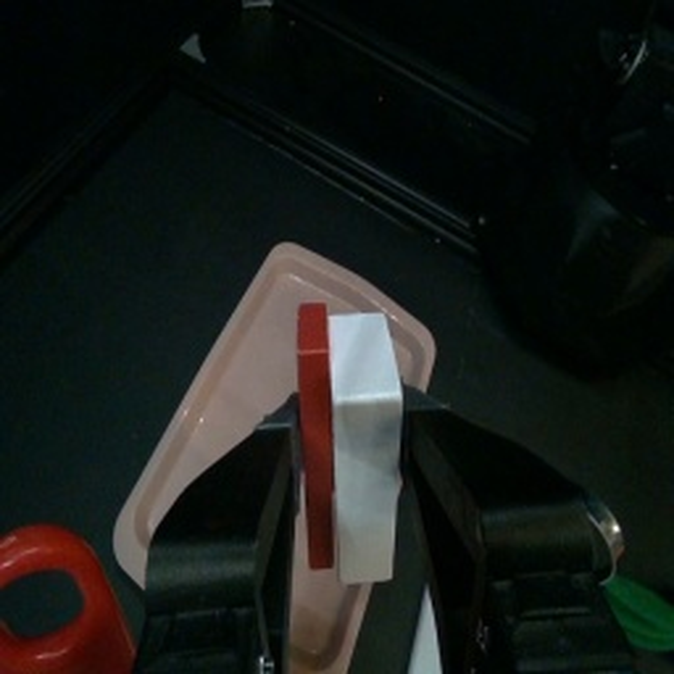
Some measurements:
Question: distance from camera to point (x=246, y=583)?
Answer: about 2.7 inches

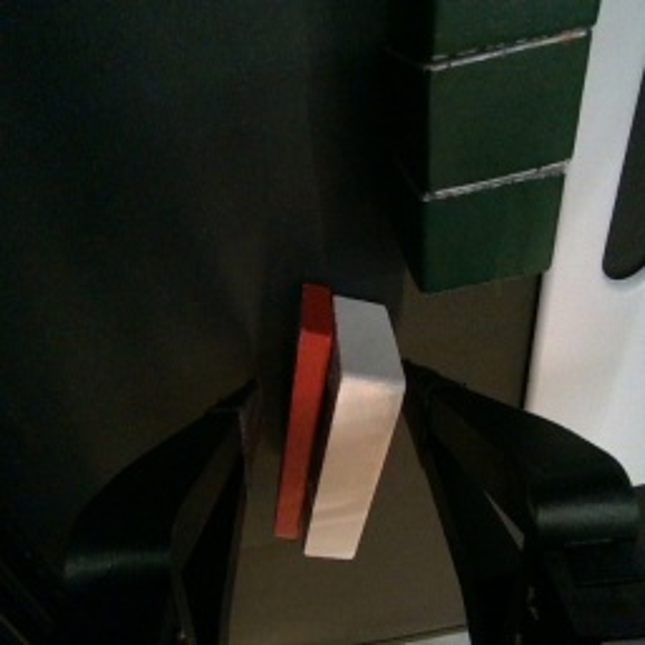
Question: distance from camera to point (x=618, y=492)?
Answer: about 2.9 inches

